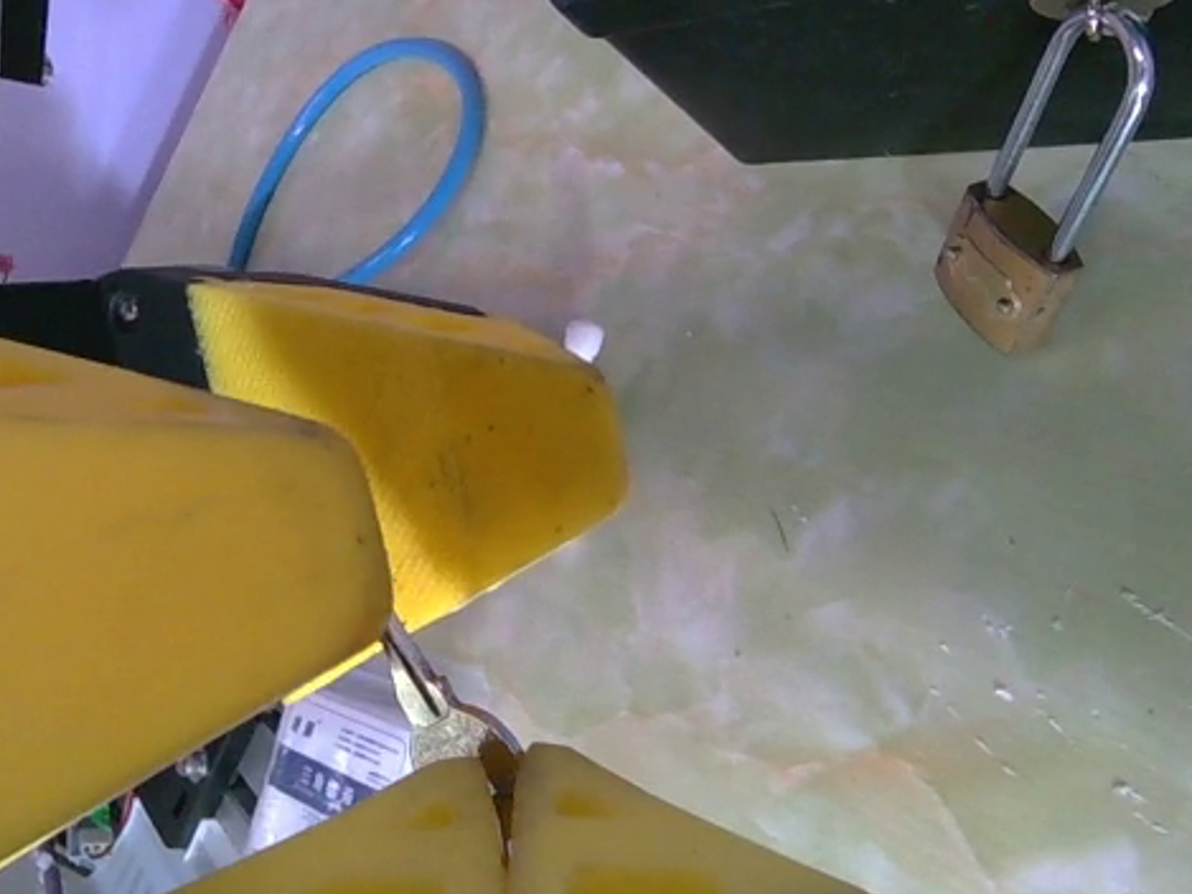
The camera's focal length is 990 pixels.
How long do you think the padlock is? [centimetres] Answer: 7.1
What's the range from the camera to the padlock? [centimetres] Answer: 20.7
